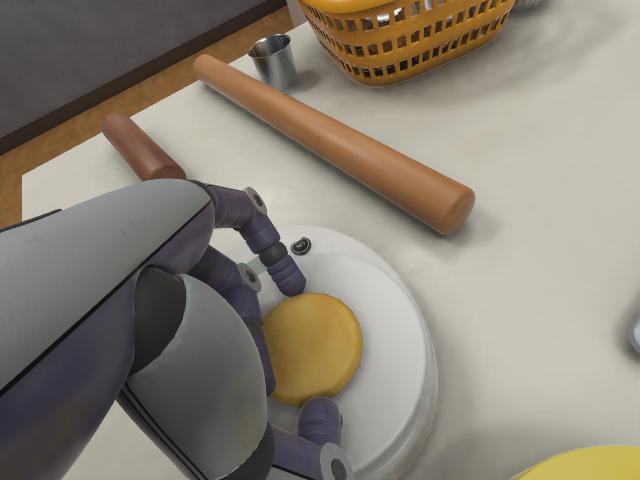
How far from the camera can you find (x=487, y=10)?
0.323m

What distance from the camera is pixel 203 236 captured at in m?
0.110

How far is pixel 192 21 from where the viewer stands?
96.67 inches

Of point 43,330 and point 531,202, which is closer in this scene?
point 43,330

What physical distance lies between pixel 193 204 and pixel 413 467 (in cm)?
15.6

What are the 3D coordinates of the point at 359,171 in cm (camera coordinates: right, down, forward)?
(3.0, -5.1, 26.6)

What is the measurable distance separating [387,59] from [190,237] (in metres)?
0.300

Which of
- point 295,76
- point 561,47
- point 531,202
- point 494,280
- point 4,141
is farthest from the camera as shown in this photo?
point 4,141

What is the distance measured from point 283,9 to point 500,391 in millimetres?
3102

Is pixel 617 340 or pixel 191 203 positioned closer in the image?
pixel 191 203

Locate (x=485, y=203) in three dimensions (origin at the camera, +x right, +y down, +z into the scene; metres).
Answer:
(0.115, -0.025, 0.248)

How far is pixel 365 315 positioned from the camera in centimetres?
18.0

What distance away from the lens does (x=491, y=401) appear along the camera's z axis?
176mm

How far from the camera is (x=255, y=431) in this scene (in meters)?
0.093

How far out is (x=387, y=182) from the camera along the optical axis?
0.810 ft

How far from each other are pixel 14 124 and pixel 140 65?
0.875 m

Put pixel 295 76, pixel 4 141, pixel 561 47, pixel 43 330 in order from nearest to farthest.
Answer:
pixel 43 330 < pixel 561 47 < pixel 295 76 < pixel 4 141

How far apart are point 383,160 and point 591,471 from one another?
7.63 inches

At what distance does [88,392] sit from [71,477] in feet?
0.702

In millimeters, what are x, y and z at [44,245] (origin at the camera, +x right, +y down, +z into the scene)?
(-49, 1, 63)

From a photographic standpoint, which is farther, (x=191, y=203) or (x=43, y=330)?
(x=191, y=203)

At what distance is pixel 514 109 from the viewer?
0.298 metres

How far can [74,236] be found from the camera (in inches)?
2.72
